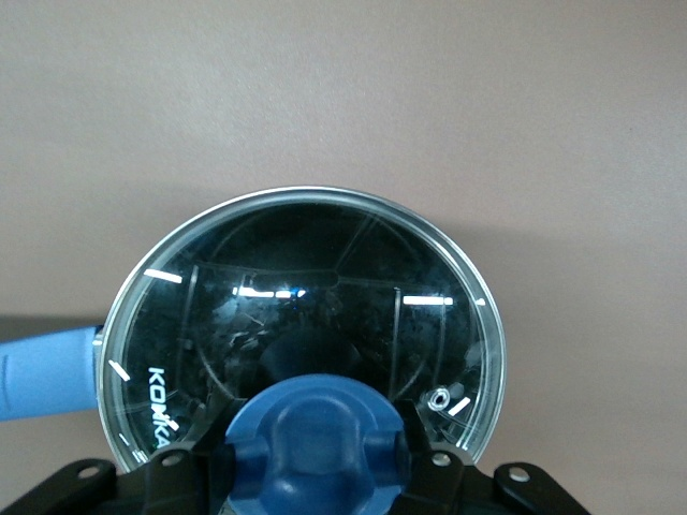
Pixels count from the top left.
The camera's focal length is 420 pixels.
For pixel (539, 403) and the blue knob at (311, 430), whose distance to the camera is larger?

pixel (539, 403)

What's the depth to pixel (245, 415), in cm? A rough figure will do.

14

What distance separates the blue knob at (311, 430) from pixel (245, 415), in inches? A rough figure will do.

1

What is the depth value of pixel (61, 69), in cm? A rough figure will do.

22

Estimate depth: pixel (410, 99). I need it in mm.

243

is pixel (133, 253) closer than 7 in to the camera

No

